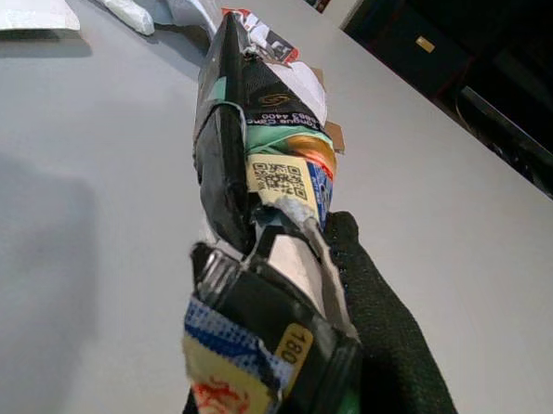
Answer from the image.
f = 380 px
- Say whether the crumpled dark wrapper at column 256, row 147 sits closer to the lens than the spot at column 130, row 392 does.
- Yep.
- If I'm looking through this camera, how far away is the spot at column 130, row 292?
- 157 mm.
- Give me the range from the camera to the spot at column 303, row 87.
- 341 mm.
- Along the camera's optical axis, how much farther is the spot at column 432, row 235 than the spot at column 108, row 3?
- 49 mm.
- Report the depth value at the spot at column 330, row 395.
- 60 mm.
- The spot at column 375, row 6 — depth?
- 969 mm.
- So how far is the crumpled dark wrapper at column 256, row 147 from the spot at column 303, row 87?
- 282 mm.
